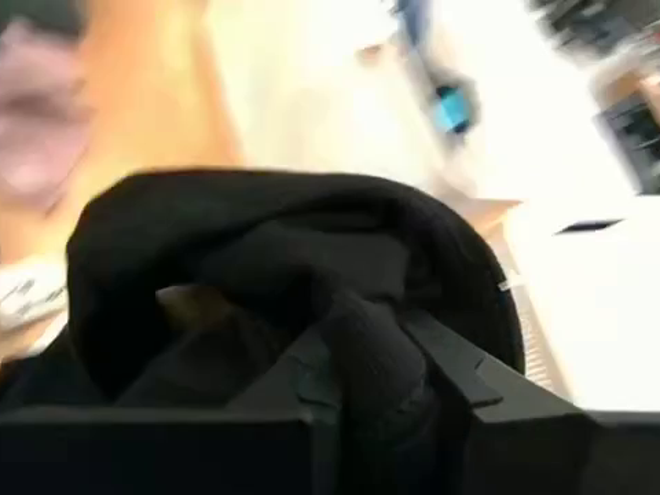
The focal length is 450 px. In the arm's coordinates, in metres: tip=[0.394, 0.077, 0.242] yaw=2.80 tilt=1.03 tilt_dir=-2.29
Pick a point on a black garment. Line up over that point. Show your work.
Black garment: pixel (359, 323)
Going straight down, the gripper lands at: (149, 449)
Gap right in the picture ≈ -0.022 m (measured parallel to the ground, though from here the point appears right of the landing spot)
Gap up in the picture ≈ -0.014 m (measured parallel to the ground, though from here the point appears above the landing spot)
Picture right, in the arm's axes = (cos(yaw), sin(yaw)) = (cos(2.80), sin(2.80)) = (-0.942, 0.335)
Picture up, in the arm's axes = (-sin(yaw), cos(yaw)) = (-0.335, -0.942)
Move = gap right × picture right + gap up × picture up = -0.022 × (-0.942, 0.335) + (-0.014) × (-0.335, -0.942) = (0.025, 0.006) m
New position = tip + move = (0.394, 0.077) + (0.025, 0.006) = (0.419, 0.083) m
Distance to move = √(0.025² + 0.006²) = 0.026 m
Lined up before the move (within 0.02 m)? 0.026 ≥ 0.02, so no
